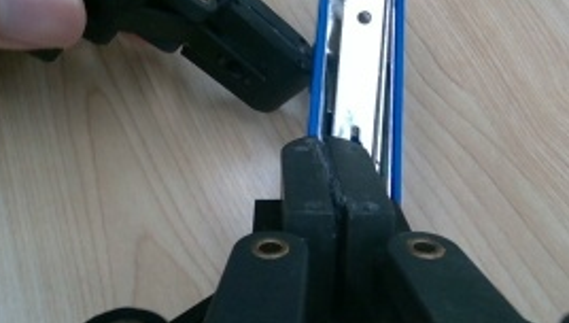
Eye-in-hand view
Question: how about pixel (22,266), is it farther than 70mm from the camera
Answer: Yes.

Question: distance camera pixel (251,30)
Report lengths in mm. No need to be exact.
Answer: Approx. 132mm.

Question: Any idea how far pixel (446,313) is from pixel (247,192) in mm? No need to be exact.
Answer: Approx. 101mm.

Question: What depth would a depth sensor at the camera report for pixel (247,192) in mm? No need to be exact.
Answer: Approx. 152mm.

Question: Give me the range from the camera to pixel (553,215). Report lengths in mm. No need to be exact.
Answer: Approx. 159mm.

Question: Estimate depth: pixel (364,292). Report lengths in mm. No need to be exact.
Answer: Approx. 78mm.

